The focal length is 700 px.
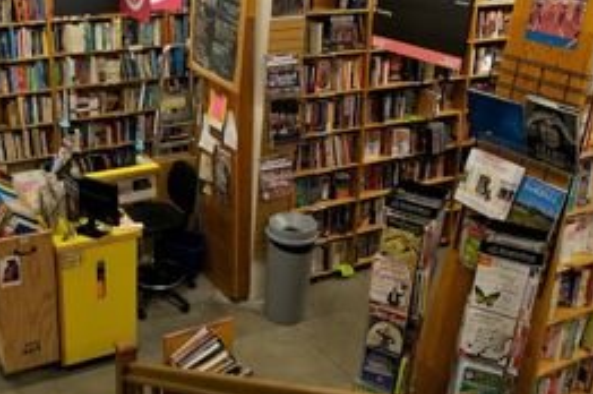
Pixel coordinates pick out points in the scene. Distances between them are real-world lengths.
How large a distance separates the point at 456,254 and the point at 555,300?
805mm

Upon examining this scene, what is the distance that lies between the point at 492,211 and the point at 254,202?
8.01ft

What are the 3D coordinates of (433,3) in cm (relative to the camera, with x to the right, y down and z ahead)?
(106, -156, 586)

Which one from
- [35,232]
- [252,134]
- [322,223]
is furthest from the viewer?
[322,223]

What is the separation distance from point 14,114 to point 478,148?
4.99 meters

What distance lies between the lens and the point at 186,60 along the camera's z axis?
7.74 meters

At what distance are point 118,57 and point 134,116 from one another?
70cm

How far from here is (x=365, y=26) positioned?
646cm

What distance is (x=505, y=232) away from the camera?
154 inches

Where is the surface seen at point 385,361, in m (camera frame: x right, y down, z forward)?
(0.54, 1.04, 4.67)

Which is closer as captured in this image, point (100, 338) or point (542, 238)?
point (542, 238)

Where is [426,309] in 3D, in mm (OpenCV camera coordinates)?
(748, 671, 4445)

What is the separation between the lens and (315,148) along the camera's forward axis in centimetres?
652

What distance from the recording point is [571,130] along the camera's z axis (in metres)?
3.65

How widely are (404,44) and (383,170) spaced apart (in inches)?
55.8

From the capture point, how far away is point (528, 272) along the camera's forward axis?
3898 millimetres

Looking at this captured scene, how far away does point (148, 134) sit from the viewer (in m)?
7.84

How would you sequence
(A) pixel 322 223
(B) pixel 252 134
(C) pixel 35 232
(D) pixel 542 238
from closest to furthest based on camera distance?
(D) pixel 542 238, (C) pixel 35 232, (B) pixel 252 134, (A) pixel 322 223

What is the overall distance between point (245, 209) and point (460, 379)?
2.41 metres

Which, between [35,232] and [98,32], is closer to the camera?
[35,232]

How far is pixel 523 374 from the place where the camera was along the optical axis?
4.40m

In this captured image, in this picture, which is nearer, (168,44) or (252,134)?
(252,134)

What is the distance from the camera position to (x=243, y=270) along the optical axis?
608 centimetres
